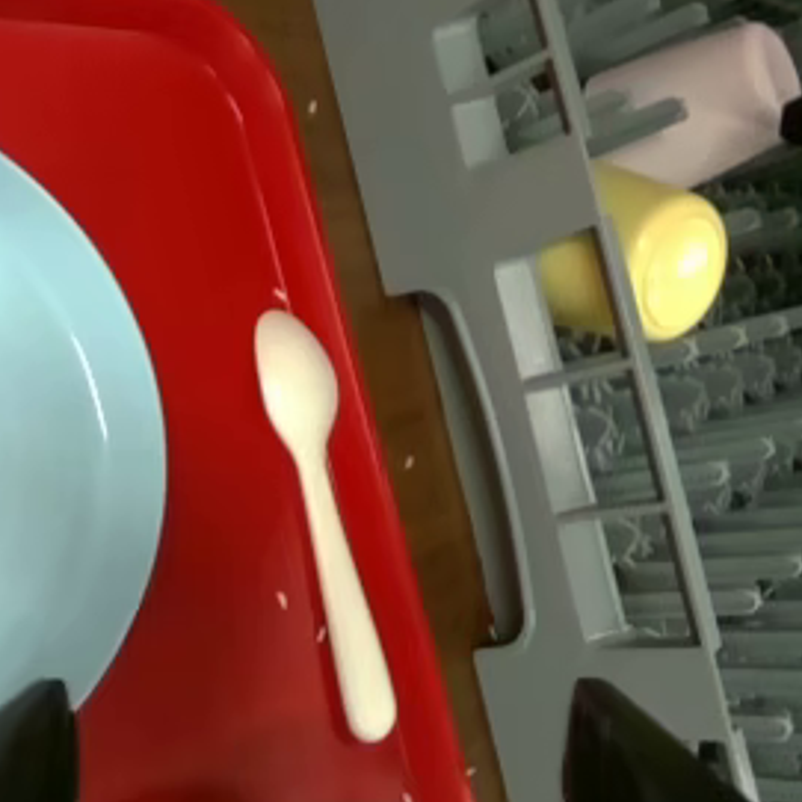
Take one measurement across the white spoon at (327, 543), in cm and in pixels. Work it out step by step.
Real size ≈ 15.4 cm
Opposite edges: (285, 314), (365, 742)
Size in pixels = √((365 − 285)² + (742 − 314)²) = 435 px
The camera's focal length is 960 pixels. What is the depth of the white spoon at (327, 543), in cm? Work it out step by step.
Distance = focal length × real size ÷ size in pixels = 960 × 15.4 ÷ 435 = 34.0 cm
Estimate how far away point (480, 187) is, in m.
0.365
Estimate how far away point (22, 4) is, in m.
0.299
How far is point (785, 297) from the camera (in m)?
0.613
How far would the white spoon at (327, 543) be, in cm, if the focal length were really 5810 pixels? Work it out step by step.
Distance = focal length × real size ÷ size in pixels = 5810 × 15.4 ÷ 435 = 205.7 cm
